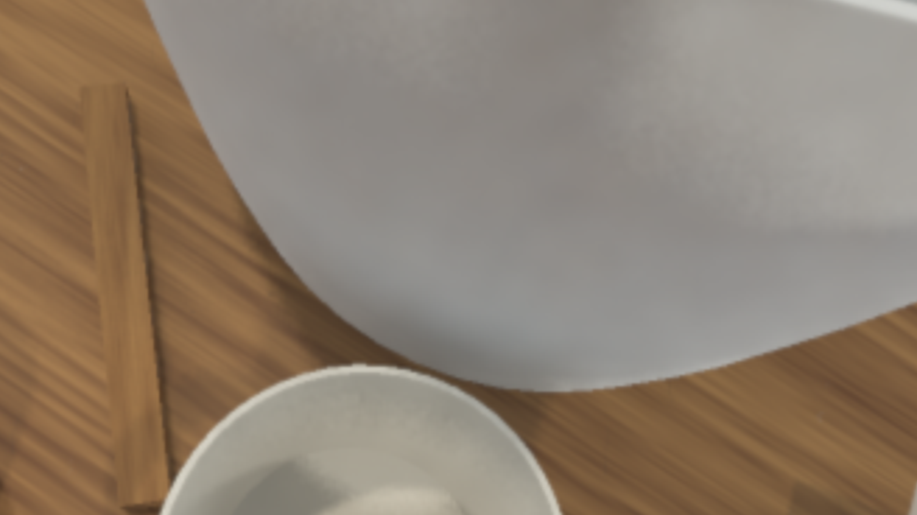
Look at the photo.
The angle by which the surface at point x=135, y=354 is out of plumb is 90°.
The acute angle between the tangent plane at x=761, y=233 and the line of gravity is 2°.
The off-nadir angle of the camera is 23°.
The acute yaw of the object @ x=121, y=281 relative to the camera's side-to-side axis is 79°.
